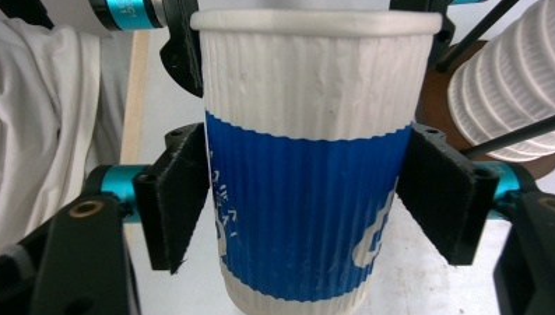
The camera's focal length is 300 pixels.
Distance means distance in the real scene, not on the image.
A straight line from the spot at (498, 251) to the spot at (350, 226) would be 18 cm long.
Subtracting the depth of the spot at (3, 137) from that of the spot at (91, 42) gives 9 cm.
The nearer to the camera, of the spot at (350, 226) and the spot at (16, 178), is the spot at (350, 226).
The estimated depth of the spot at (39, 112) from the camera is 24 cm.
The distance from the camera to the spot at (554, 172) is 21 cm.
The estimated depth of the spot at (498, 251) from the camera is 19 cm.
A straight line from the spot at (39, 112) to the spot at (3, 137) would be 3 cm long.
